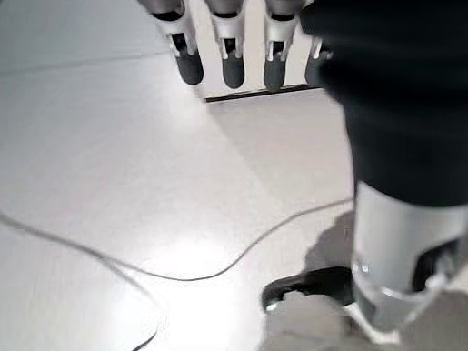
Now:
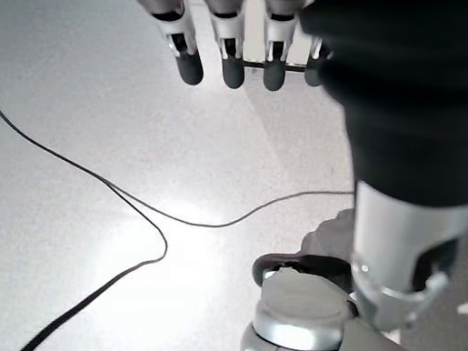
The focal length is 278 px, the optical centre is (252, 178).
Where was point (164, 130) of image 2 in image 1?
[145, 181]
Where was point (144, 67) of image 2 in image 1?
[113, 124]
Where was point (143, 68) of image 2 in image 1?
[112, 125]
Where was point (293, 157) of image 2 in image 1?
[277, 180]
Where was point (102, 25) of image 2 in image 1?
[64, 92]
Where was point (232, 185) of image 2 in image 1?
[223, 221]
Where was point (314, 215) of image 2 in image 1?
[311, 233]
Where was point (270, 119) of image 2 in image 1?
[246, 147]
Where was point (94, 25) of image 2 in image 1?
[57, 94]
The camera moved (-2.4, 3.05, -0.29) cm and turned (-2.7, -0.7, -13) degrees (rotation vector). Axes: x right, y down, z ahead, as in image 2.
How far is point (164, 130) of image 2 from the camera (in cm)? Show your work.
Same point in image 1: (145, 181)
Lens distortion: small
Corrected for the turn = (145, 181) rotated by (2.7, 0.7, 13) degrees = (152, 144)
Shift in y = 144 − 130 = 14 px
Pixels from centre = 144 − 178 = -34 px
Depth = (focal length × move down − pixels from centre × move ahead) / shift = (278 × 3.05 − (-34) × (-0.29)) / 14 = (847.9 − 9.86) / 14 = 838.04 / 14 = 59.9 cm
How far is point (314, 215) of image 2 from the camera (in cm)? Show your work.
Same point in image 1: (311, 233)
Lens distortion: small
Corrected for the turn = (311, 233) rotated by (2.7, 0.7, 13) degrees = (302, 232)
Shift in y = 232 − 215 = 17 px
Pixels from centre = 232 − 178 = 54 px
Depth = (focal length × move down − pixels from centre × move ahead) / shift = (278 × 3.05 − 54 × (-0.29)) / 17 = (847.9 − (-15.66)) / 17 = 863.56 / 17 = 50.8 cm
